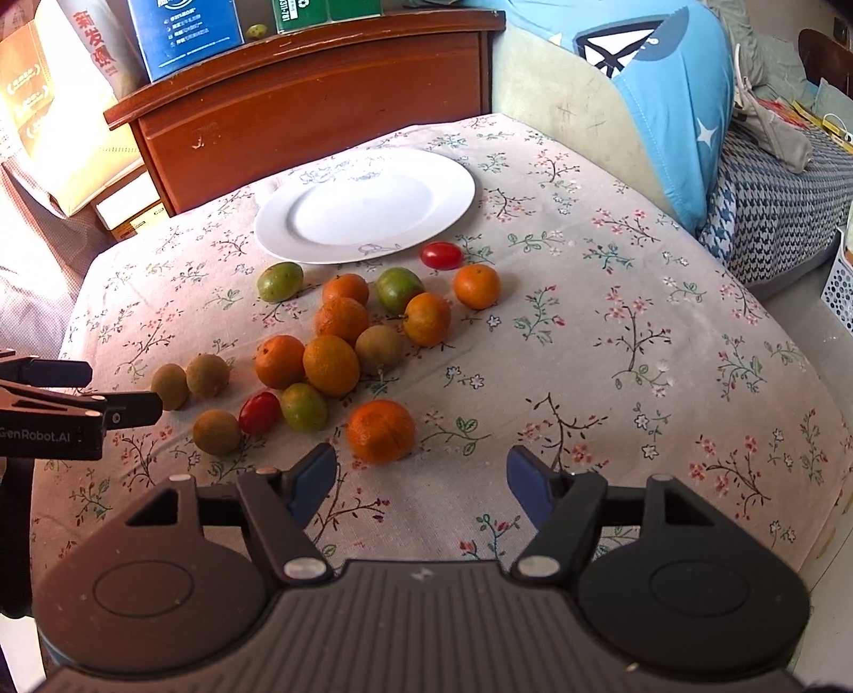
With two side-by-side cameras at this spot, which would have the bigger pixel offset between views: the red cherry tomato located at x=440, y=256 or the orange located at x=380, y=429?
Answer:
the orange
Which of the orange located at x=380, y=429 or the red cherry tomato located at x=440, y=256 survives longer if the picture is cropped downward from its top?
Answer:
the orange
